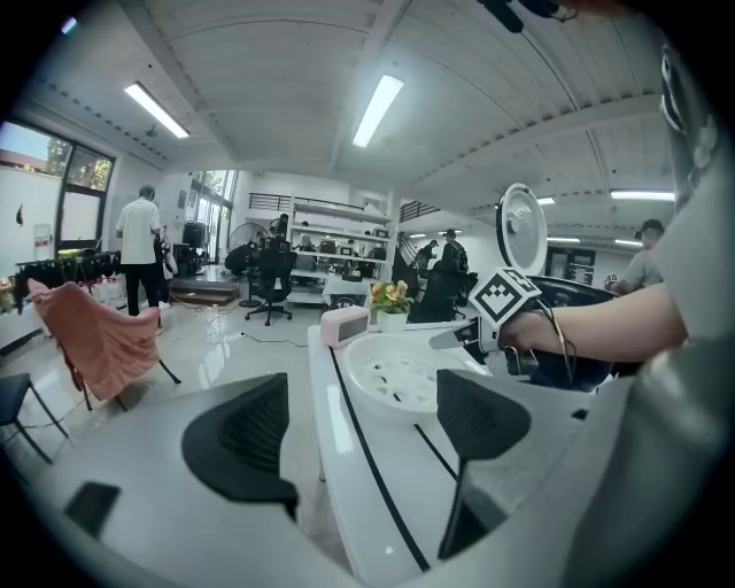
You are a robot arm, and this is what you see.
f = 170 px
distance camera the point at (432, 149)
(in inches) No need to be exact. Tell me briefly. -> The camera sees the point at (432, 149) at a depth of 87 in.
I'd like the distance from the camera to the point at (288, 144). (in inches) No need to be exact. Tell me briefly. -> The distance between the lens and the point at (288, 144) is 90 in.
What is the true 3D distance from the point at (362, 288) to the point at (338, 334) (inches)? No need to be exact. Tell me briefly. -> Between the point at (362, 288) and the point at (338, 334), the distance is 88 in.
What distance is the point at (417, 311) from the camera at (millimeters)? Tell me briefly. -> From the lens, the point at (417, 311) is about 2116 mm away.
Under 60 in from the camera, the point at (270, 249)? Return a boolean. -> false
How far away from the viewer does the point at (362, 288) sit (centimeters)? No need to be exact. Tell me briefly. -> The distance between the lens and the point at (362, 288) is 261 cm.
